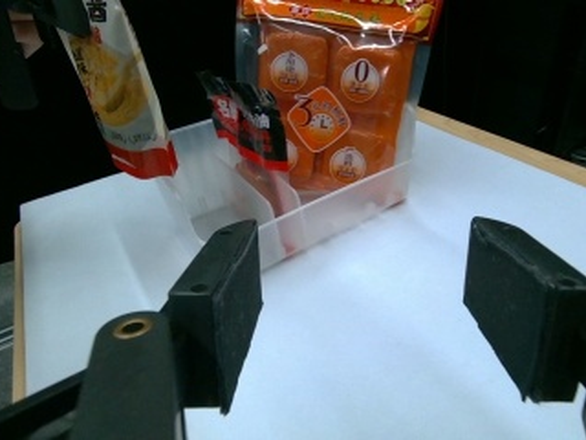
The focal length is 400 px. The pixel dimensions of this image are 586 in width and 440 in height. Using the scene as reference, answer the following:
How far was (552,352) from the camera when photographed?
6.7cm

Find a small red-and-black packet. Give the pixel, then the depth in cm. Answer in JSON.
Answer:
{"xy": [248, 123], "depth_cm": 32.8}

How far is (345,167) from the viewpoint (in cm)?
38.8

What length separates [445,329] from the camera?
0.893 feet

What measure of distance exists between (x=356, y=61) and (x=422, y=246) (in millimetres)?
178

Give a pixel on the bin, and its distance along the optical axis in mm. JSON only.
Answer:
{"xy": [310, 220], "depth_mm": 339}

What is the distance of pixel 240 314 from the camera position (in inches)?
3.26

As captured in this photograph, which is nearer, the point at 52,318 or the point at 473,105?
the point at 52,318

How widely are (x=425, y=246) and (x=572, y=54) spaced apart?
1.403m

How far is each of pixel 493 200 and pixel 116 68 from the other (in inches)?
13.58

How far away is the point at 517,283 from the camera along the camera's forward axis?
74 millimetres

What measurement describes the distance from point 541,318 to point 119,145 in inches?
10.31

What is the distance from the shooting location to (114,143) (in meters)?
0.270

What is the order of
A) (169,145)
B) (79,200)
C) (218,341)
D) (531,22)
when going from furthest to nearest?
1. (531,22)
2. (79,200)
3. (169,145)
4. (218,341)

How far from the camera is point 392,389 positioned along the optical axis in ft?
0.797

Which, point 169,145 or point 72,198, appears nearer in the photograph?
point 169,145

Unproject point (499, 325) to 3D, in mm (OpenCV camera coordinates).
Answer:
(44, 23, 81)

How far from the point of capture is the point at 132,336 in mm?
65

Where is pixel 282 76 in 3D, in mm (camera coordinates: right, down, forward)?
(-9, -136, 379)
